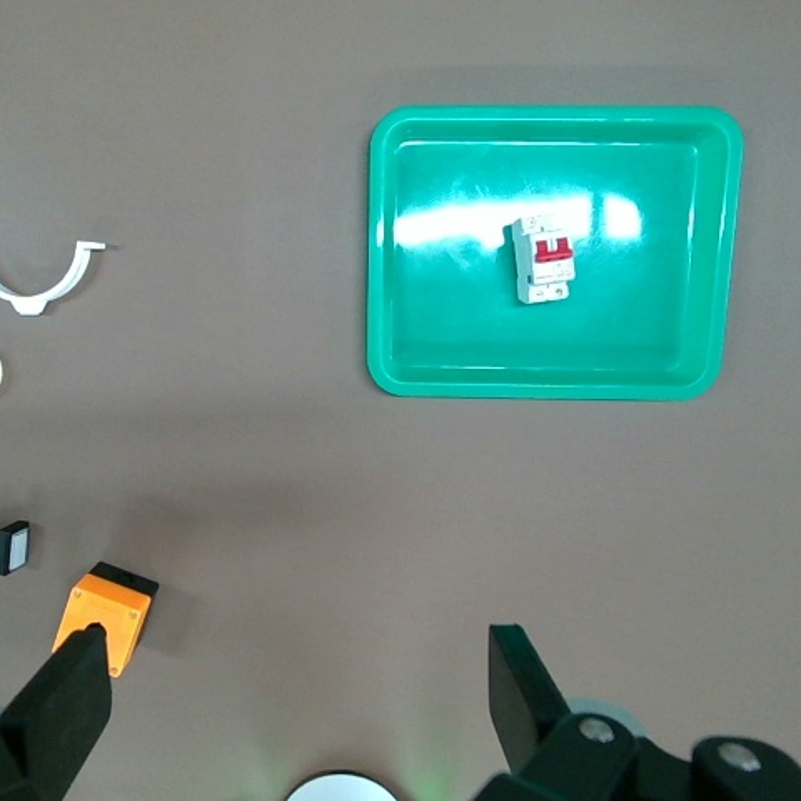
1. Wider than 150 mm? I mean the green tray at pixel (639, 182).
Yep.
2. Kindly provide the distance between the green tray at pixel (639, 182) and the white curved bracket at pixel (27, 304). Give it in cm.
They're about 60.0 cm apart.
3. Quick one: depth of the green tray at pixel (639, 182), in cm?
60.3 cm from the camera.
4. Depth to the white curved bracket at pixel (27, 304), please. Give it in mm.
Around 631 mm.
